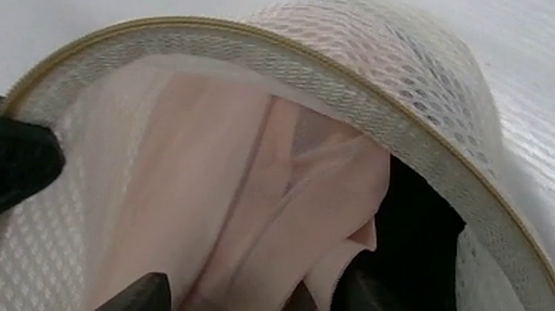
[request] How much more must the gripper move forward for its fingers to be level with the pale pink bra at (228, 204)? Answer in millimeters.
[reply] roughly 10 mm
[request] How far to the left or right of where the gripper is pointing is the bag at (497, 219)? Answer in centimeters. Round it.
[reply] right: 5 cm
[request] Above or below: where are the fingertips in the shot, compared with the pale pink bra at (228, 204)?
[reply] below
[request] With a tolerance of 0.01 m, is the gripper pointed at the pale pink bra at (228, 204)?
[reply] no
